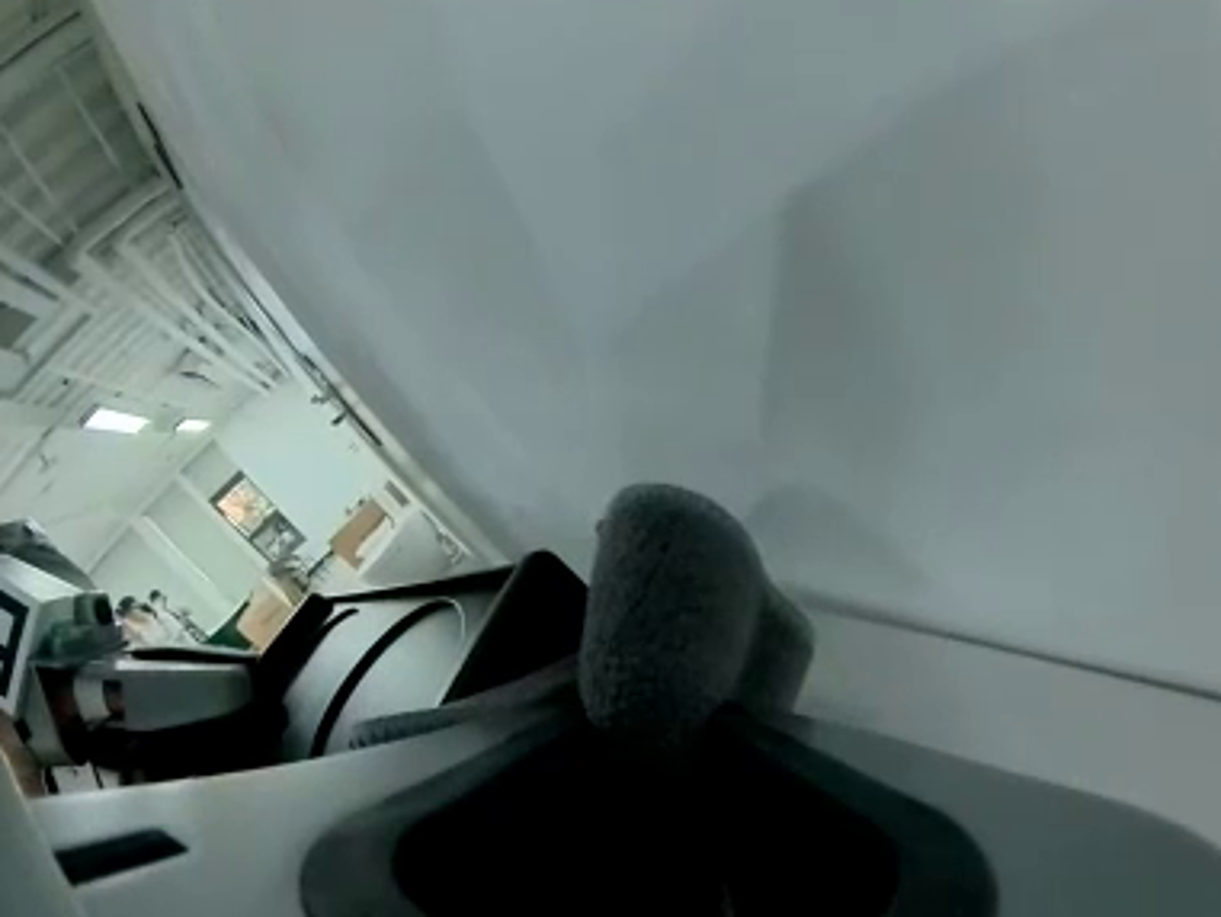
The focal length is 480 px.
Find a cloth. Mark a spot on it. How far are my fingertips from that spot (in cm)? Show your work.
Where the fingertips would meet: at (619, 690), depth: about 10.7 cm
Cloth: at (674, 591), depth: about 10.0 cm
Forward = object depth - fingertip depth = 10.0 - 10.7 = -0.7 cm
Right of the fingertips: about 1.2 cm
Down from the fingertips: about -2.6 cm
Distance = sqrt(forward^2 + right^2 + down^2) = sqrt((-0.7)^2 + 1.2^2 + (-2.6)^2) = 2.9 cm
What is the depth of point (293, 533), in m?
5.643
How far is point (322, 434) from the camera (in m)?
5.370
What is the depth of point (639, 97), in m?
0.092
